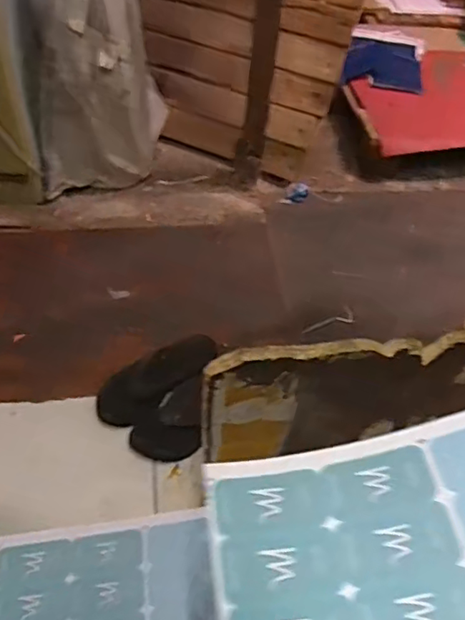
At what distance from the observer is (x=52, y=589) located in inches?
30.79

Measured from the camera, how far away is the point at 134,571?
0.799 m

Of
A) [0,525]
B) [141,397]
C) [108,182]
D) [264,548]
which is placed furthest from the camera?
[108,182]

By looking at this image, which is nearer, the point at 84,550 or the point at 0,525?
the point at 84,550

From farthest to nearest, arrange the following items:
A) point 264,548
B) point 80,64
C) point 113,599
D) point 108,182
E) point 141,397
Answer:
point 108,182 > point 80,64 > point 141,397 > point 113,599 > point 264,548

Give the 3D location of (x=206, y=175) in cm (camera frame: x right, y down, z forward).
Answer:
(-7.1, -38.7, 169.9)

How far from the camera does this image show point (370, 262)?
1.419m

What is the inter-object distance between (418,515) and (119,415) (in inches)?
28.36

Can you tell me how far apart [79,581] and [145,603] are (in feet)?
0.318

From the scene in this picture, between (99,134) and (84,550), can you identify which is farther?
(99,134)

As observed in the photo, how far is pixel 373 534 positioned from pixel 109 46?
124.6 centimetres

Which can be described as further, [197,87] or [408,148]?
[197,87]

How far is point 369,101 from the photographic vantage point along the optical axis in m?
1.929

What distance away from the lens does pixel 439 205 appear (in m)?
1.810

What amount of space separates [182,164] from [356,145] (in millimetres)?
604

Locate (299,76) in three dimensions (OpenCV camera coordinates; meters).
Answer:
(0.185, -0.632, 1.579)

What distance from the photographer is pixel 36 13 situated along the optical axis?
4.357ft

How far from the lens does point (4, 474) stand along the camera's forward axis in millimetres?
1023

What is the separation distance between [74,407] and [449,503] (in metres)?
0.787

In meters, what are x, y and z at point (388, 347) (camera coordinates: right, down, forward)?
(0.184, 0.045, 0.665)

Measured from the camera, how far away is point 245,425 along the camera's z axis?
722 millimetres

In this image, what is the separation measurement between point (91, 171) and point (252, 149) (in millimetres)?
434

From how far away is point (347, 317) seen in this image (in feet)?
4.348
